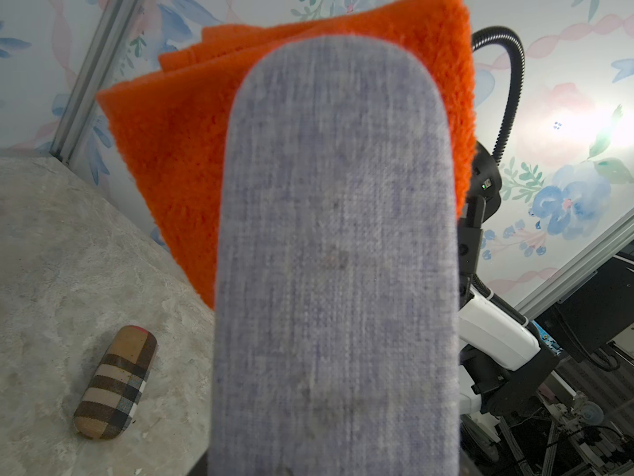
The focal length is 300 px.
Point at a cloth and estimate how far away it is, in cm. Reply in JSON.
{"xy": [334, 446], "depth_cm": 6.2}
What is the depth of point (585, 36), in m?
0.531
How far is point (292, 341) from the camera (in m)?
0.063
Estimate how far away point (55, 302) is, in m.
0.436
